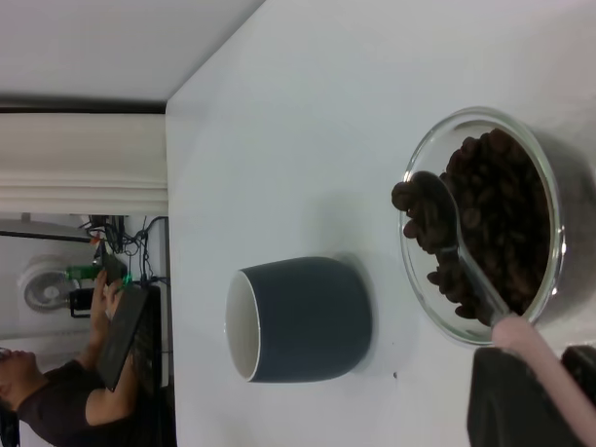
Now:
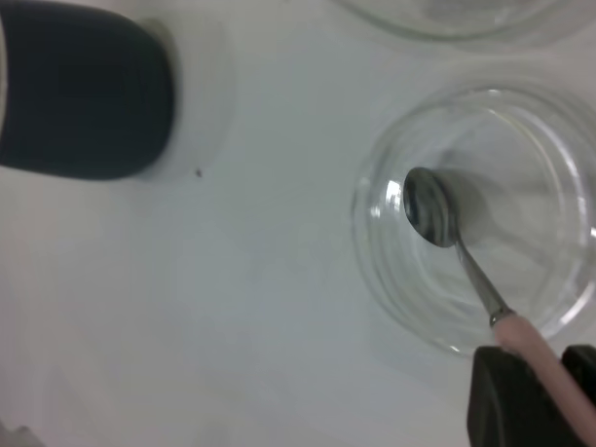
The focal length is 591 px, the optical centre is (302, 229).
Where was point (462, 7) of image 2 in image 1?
[579, 285]
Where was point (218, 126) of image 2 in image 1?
[406, 340]
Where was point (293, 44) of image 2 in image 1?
hidden
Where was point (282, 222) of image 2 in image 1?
[466, 427]
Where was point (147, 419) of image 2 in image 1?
out of view
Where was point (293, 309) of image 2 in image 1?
out of view
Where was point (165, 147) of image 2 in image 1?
[367, 350]
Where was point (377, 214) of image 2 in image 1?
hidden
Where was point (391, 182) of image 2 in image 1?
hidden
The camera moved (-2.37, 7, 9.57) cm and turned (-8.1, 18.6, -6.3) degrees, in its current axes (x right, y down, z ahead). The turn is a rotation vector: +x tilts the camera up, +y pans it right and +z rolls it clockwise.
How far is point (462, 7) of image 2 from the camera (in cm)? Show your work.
In image 1: (579, 285)
Lens distortion: small
With the camera's turn undone = (579, 285) rotated by (8.1, -18.6, 6.3) degrees = (366, 217)
Parallax in y = 217 - 7 = 210 px
Pixels from centre = 217 - 229 = -12 px
Depth = (focal length * move down - pixels from centre * move ahead) / parallax = (591 * 7 - (-12) * 9.57) / 210 = (4137 - (-114.84)) / 210 = 4251.84 / 210 = 20.2 cm
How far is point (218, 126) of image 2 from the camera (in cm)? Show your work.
In image 1: (406, 340)
Lens distortion: small
With the camera's turn undone = (406, 340) rotated by (8.1, -18.6, 6.3) degrees = (204, 255)
Parallax in y = 255 - 126 = 129 px
Pixels from centre = 255 - 229 = 26 px
Depth = (focal length * move down - pixels from centre * move ahead) / parallax = (591 * 7 - 26 * 9.57) / 129 = (4137 - 248.82) / 129 = 3888.18 / 129 = 30.1 cm
